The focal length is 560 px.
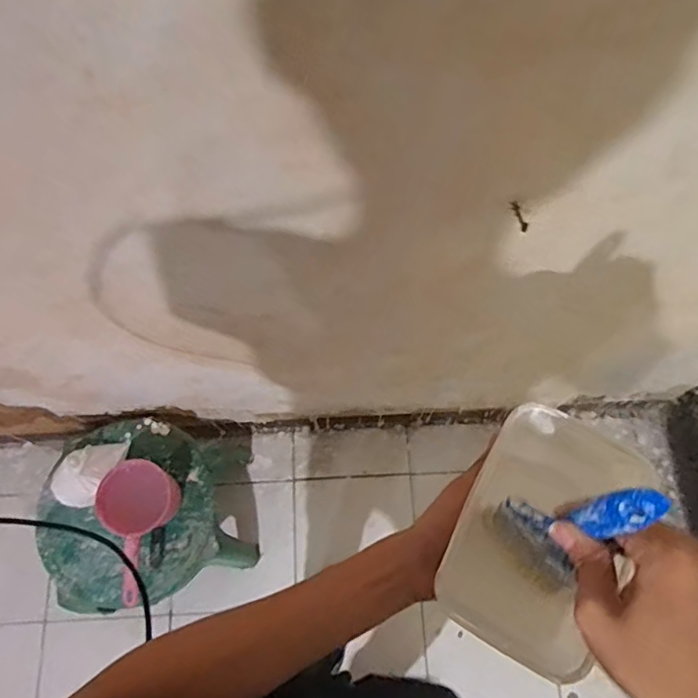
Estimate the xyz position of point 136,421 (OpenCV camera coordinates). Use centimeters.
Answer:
(-47.2, 16.1, 125.2)

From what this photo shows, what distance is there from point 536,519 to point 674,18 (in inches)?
12.94

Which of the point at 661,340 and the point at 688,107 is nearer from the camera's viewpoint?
the point at 688,107

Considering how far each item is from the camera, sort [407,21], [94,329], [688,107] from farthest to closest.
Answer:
1. [94,329]
2. [688,107]
3. [407,21]

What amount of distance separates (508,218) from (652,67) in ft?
0.648

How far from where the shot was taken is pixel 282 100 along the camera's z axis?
383 mm

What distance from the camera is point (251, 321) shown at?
2.677 ft

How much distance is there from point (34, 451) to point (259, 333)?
3.353 feet

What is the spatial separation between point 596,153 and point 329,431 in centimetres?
113.8

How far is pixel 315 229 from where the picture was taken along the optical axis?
0.555m

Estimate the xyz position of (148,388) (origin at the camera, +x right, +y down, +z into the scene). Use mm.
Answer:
(-394, 78, 1109)

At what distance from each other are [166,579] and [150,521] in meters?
0.153

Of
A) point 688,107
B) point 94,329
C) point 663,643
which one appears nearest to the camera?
point 663,643

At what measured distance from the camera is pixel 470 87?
0.377 metres

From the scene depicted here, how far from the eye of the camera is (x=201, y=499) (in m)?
1.210

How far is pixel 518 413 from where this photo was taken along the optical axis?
1.468 ft

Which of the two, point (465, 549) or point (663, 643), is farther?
point (465, 549)

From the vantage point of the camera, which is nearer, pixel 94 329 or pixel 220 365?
pixel 94 329

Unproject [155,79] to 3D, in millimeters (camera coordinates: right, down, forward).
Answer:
(-125, -174, 365)

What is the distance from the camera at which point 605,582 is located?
32.5 centimetres

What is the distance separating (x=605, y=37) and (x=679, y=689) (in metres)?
0.368

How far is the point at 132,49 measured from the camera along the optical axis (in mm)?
340

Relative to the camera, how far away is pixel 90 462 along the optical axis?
3.803ft
